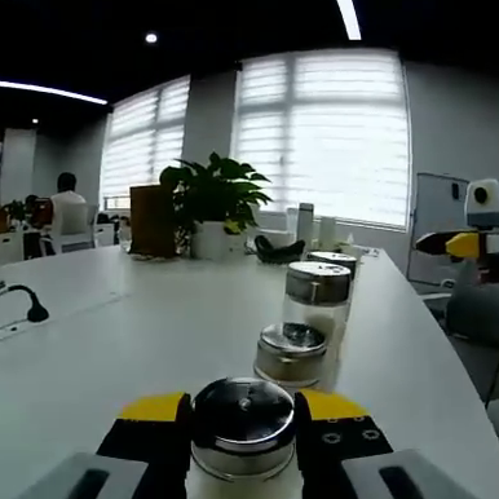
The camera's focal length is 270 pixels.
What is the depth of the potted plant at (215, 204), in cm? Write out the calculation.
Actual span ≈ 30.5 cm
Endpoints: (175, 217), (261, 191)
Span in the image = √((261 - 175)² + (217 - 191)²) = 90 px
Distance = focal length × actual span / span in the image = 270 × 30.5 / 90 = 91.5 cm
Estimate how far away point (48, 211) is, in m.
2.04
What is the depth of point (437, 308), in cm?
91.4
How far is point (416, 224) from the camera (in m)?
1.68
